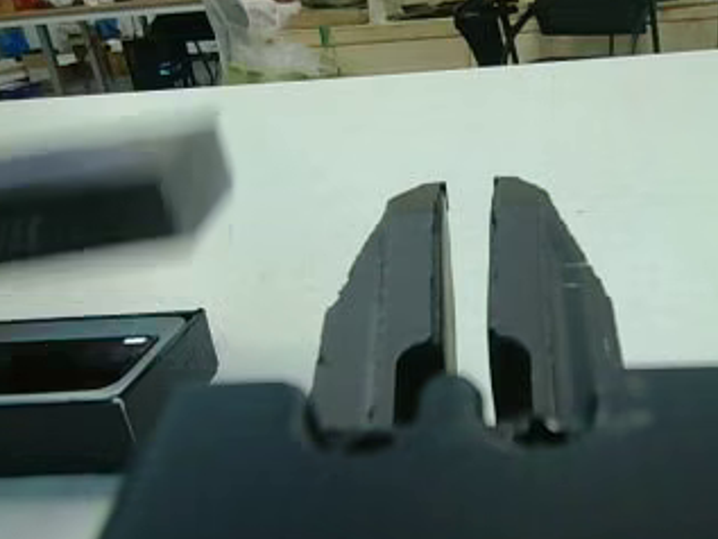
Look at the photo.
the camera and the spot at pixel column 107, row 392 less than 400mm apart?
yes
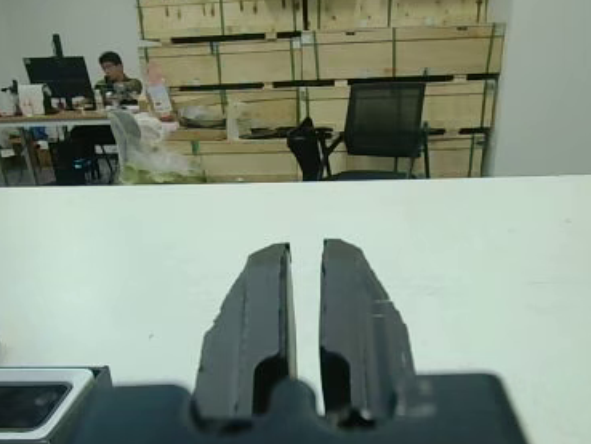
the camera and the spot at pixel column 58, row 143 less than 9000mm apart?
yes
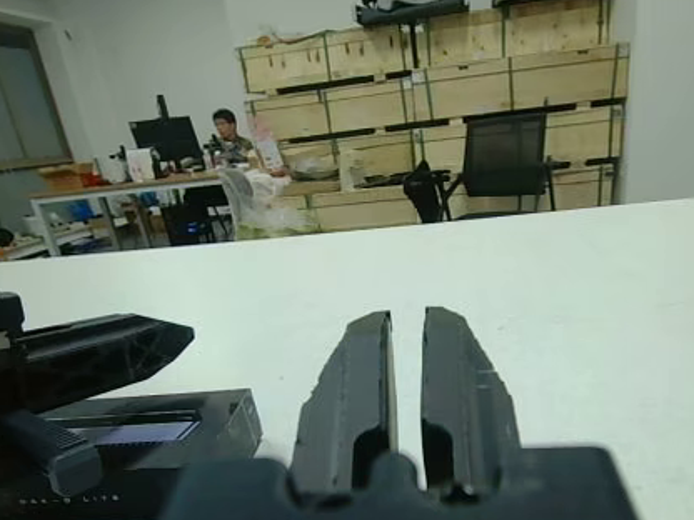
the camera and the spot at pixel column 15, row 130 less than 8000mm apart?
yes
